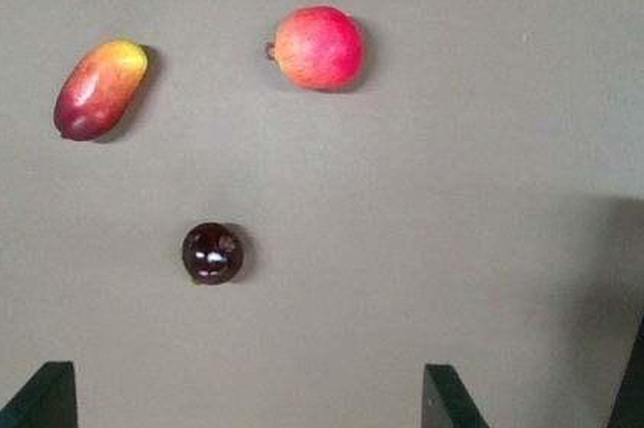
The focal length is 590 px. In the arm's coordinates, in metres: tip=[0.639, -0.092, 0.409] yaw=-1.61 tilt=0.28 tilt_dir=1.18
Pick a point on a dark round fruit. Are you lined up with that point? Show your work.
Dark round fruit: at (211, 252)
Where the gripper would land: (390, 239)
Error right in the picture ≈ -0.162 m
Error up in the picture ≈ -0.009 m
Picture right, in the arm's axes = (cos(yaw), sin(yaw)) = (cos(-1.61), sin(-1.61)) = (-0.039, -0.999)
Picture up, in the arm's axes = (-sin(yaw), cos(yaw)) = (0.999, -0.039)
Move = error right × picture right + error up × picture up = -0.162 × (-0.039, -0.999) + (-0.009) × (0.999, -0.039) = (-0.003, 0.162) m
Goal = tip + move = (0.639, -0.092) + (-0.003, 0.162) = (0.636, 0.070) m
Length of the move = √((-0.003)² + 0.162²) = 0.162 m
Lined up (within 0.02 m)? 0.162 ≥ 0.02, so no
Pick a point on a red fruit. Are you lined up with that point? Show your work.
Red fruit: at (316, 50)
Where the gripper would land: (390, 239)
Error right in the picture ≈ -0.053 m
Error up in the picture ≈ 0.168 m
Picture right, in the arm's axes = (cos(yaw), sin(yaw)) = (cos(-1.61), sin(-1.61)) = (-0.039, -0.999)
Picture up, in the arm's axes = (-sin(yaw), cos(yaw)) = (0.999, -0.039)
Move = error right × picture right + error up × picture up = -0.053 × (-0.039, -0.999) + 0.168 × (0.999, -0.039) = (0.170, 0.046) m
Goal = tip + move = (0.639, -0.092) + (0.170, 0.046) = (0.809, -0.046) m
Length of the move = √(0.170² + 0.046²) = 0.176 m
Lined up (within 0.02 m)? 0.176 ≥ 0.02, so no
